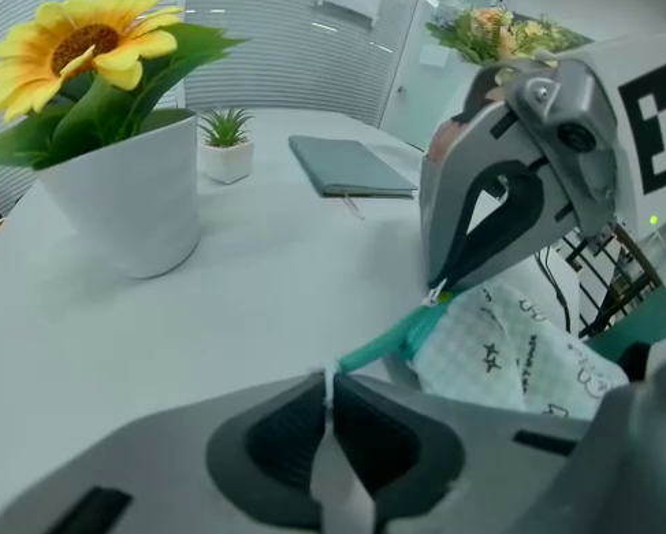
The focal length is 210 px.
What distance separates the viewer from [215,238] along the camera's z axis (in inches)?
6.33

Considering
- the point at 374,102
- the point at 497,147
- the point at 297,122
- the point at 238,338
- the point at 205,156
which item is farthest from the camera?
the point at 374,102

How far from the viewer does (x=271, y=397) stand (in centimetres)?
7.2

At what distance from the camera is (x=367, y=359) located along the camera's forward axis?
0.120 meters

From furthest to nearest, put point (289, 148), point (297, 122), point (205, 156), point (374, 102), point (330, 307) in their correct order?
point (374, 102) → point (297, 122) → point (289, 148) → point (205, 156) → point (330, 307)

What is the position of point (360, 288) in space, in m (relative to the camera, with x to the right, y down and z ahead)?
(0.021, 0.016, 0.155)

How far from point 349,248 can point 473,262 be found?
10.1 cm

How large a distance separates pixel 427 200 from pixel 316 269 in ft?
0.304

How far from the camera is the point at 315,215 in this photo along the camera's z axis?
0.209m

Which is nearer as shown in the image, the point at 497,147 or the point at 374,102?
the point at 497,147

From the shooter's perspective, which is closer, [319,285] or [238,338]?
[238,338]

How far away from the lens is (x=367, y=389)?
84 millimetres

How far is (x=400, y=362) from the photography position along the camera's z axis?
11.8cm

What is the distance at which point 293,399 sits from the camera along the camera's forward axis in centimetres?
7.3

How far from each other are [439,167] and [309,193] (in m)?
0.169

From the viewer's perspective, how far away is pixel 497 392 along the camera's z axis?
10.4cm

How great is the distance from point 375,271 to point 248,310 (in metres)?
0.103

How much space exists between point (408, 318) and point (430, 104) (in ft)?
6.631

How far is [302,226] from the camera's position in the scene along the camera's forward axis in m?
0.193

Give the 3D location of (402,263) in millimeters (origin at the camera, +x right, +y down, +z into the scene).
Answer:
(64, -3, 184)

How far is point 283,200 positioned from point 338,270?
0.110 m

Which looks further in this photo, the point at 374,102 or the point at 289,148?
the point at 374,102

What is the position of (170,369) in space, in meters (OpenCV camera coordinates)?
(-0.090, 0.056, 0.089)
